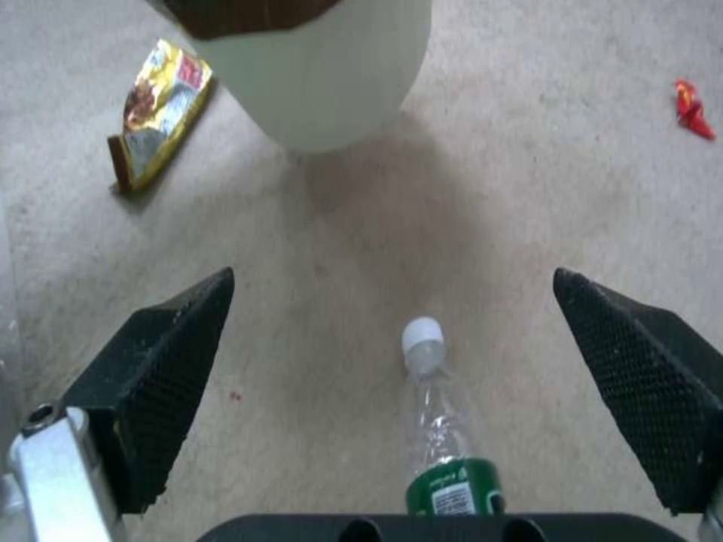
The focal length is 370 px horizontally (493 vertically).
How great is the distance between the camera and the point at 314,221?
1.147 ft

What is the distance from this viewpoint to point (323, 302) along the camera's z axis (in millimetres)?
310

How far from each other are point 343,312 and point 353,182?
116mm

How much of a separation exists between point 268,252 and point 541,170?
282mm

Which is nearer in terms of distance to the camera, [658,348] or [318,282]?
[658,348]

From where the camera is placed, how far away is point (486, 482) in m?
0.208

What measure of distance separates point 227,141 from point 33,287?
0.197m

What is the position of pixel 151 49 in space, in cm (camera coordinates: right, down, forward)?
(-27.2, -21.6, 47.7)

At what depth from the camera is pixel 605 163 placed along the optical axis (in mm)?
383

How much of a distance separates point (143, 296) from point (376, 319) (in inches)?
7.74

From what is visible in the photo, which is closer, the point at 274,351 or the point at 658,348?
the point at 658,348

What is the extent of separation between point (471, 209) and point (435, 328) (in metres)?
0.118

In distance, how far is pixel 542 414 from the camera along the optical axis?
0.263 meters

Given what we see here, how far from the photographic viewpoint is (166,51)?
438 mm

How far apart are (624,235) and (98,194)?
1.653ft

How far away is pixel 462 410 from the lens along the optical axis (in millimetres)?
248

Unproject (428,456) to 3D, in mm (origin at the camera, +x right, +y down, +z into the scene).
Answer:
(43, 87, 228)

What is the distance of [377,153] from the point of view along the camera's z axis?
1.295ft

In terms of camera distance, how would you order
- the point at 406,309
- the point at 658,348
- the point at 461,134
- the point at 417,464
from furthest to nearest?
1. the point at 461,134
2. the point at 406,309
3. the point at 417,464
4. the point at 658,348

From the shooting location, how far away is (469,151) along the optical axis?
0.390 m

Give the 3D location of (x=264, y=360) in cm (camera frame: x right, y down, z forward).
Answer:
(-7.4, 5.3, 28.6)

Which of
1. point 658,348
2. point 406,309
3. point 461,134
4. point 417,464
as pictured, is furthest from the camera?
point 461,134
